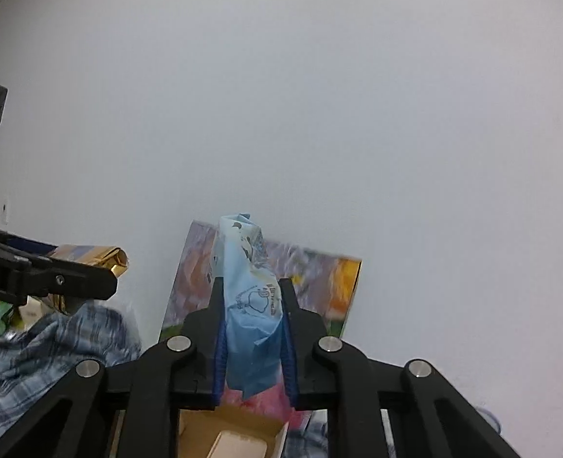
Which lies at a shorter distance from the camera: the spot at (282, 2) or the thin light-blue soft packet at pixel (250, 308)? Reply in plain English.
The thin light-blue soft packet at pixel (250, 308) sits closer.
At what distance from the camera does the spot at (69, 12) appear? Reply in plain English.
Estimated at 67.1 cm.
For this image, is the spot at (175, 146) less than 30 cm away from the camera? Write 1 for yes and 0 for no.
0
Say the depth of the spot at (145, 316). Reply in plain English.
Around 54.3 cm.
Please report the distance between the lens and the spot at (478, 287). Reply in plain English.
Maybe 40.1 cm.
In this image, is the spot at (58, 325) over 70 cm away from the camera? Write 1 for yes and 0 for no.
0
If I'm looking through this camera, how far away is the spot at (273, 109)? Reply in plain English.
48.8 cm.
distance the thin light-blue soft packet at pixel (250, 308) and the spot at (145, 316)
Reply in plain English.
Somewhere around 53.3 cm.
